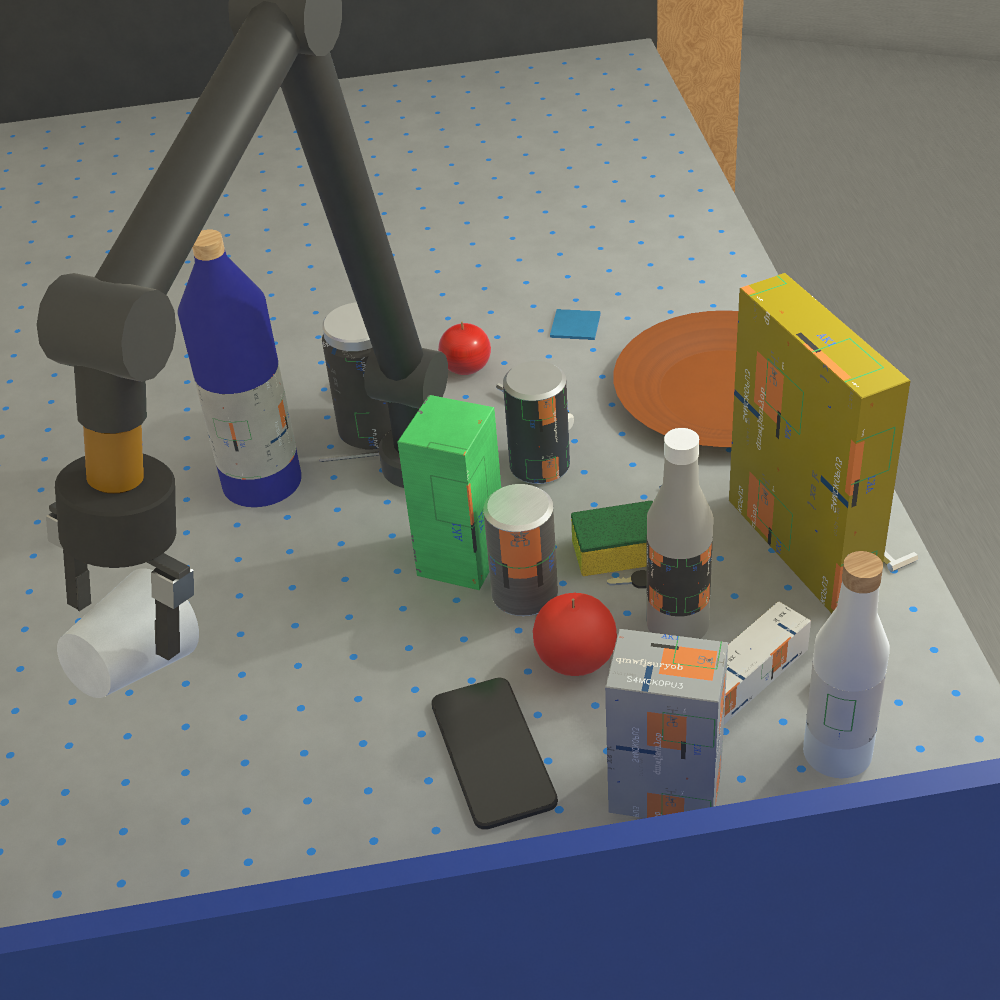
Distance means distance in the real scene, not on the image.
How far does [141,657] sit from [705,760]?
1.489 ft

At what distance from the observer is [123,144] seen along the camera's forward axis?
2.24 meters

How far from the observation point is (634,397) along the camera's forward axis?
167.5cm

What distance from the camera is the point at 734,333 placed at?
1.76m

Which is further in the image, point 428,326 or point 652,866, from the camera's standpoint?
point 428,326

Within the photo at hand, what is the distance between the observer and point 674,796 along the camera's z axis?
4.069 feet

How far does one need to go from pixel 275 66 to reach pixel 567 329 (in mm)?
730

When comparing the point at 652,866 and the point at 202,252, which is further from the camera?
the point at 202,252

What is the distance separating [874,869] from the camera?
41.85 inches

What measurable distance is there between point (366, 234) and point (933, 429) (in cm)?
164.4

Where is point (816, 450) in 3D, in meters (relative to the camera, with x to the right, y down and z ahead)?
(0.288, -0.045, 1.351)

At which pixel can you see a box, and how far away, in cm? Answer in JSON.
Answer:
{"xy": [450, 488], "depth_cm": 140.4}

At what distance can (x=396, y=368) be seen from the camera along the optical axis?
4.935ft

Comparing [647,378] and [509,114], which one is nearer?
[647,378]

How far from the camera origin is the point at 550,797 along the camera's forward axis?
1.28m

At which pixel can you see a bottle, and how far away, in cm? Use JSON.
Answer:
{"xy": [848, 675], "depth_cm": 120.0}

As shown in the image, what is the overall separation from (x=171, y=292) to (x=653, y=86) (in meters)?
0.82

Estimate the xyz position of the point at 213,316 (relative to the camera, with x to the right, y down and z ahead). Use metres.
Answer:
(-0.279, -0.179, 1.444)

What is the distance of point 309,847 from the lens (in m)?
1.27
